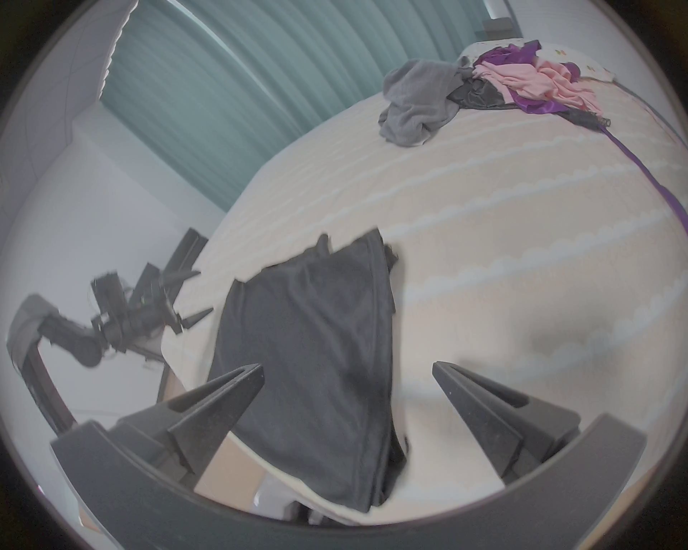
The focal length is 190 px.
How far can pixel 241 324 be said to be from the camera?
0.257 meters

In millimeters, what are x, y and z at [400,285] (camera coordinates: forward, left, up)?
(167, -53, -9)

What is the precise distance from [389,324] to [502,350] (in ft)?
0.290

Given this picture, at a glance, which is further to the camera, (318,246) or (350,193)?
(350,193)

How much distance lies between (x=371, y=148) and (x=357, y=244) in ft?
0.944

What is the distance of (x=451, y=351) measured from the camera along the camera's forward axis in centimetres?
11.7

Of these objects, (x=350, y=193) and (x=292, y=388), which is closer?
(x=292, y=388)

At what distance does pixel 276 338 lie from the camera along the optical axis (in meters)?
0.200

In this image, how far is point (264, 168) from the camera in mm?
1165

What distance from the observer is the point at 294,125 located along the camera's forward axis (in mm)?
1261

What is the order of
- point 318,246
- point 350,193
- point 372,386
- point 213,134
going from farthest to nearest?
point 213,134 → point 350,193 → point 318,246 → point 372,386

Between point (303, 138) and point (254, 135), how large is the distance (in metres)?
0.758

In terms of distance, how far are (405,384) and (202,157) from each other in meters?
2.508

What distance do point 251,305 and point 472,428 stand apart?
28.7 centimetres

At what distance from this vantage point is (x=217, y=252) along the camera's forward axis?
0.624 metres

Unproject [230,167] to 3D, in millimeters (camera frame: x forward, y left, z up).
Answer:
(1644, 1224, 1167)

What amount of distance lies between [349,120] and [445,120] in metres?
0.529

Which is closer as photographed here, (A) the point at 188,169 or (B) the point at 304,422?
(B) the point at 304,422

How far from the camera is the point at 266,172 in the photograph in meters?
0.951

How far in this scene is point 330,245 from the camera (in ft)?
0.818

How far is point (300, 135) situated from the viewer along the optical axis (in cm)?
134.1

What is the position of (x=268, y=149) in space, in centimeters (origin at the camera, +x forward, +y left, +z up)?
(146.3, 70.9, 118.7)

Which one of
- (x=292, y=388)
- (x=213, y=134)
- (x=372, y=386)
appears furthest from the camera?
(x=213, y=134)
